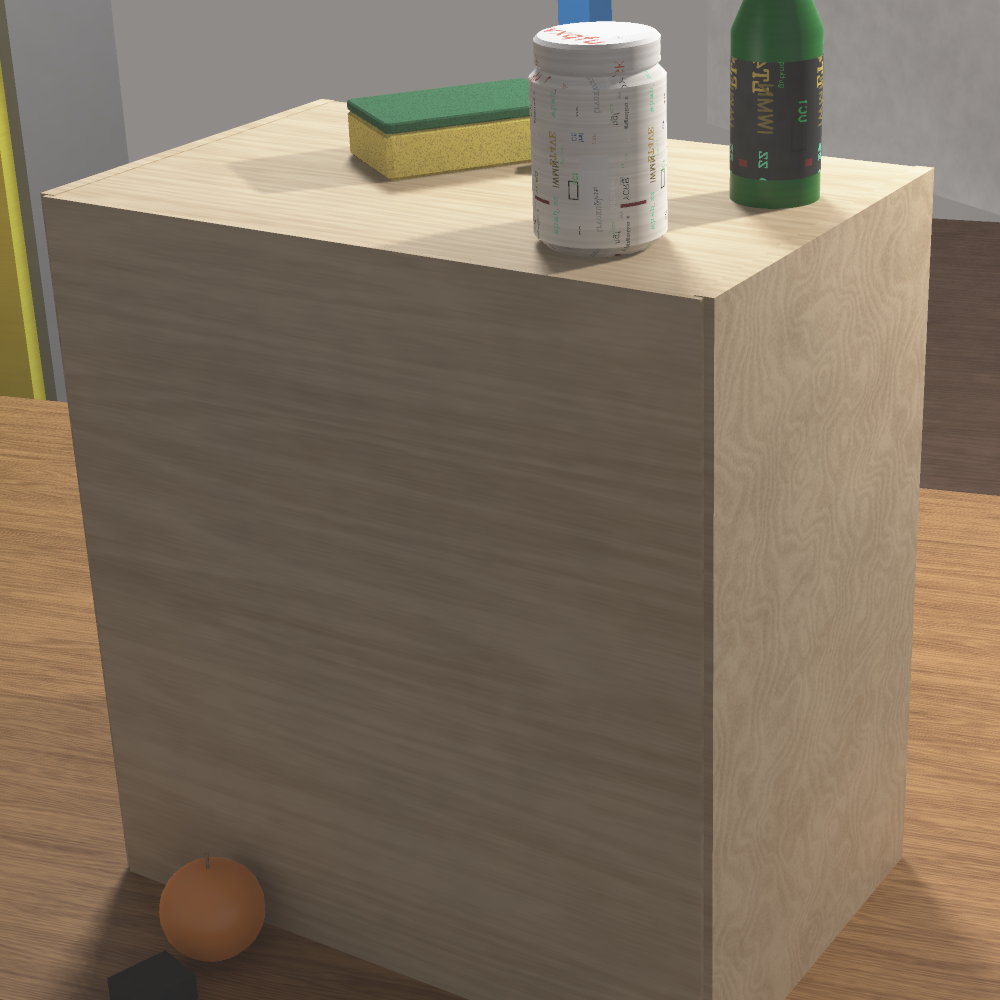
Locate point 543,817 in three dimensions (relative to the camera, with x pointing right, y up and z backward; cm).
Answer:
(2.3, -17.0, -110.7)

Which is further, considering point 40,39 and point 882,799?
point 40,39

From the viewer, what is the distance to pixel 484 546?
1062mm

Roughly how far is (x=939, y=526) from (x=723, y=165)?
69.2cm

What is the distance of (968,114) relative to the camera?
5615mm

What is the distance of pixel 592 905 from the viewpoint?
1.110 meters

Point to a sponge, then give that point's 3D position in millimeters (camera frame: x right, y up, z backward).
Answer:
[442, 129], at (-32, 207, -1151)

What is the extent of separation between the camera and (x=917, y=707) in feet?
4.863

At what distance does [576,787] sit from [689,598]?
0.144 meters

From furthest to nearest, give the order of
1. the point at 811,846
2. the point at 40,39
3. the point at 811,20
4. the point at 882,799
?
1. the point at 40,39
2. the point at 882,799
3. the point at 811,846
4. the point at 811,20

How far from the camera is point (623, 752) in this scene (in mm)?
1059

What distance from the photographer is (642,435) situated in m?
0.982

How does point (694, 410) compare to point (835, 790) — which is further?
point (835, 790)

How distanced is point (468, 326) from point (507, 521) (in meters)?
0.103

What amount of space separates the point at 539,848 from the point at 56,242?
43.1cm

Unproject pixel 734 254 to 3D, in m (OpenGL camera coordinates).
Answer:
(0.113, 0.119, -0.999)

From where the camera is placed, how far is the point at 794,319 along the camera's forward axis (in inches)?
39.94

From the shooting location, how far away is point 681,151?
3.897ft
